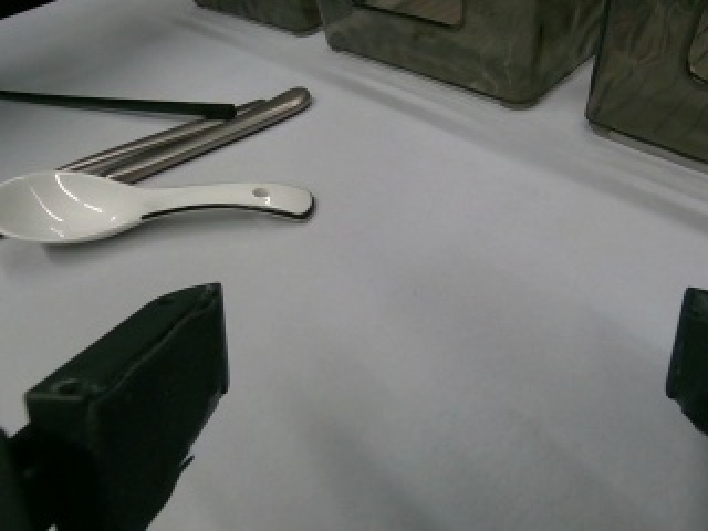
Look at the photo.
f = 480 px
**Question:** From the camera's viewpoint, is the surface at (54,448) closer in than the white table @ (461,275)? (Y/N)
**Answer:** Y

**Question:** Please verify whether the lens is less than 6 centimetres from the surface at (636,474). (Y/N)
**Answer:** N

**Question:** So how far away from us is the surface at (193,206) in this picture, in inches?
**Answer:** 7.8 inches

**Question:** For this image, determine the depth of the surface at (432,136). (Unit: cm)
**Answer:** 21.7 centimetres

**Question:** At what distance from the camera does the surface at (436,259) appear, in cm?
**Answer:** 16.8 centimetres

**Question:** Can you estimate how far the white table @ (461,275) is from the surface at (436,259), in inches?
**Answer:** 0.4 inches

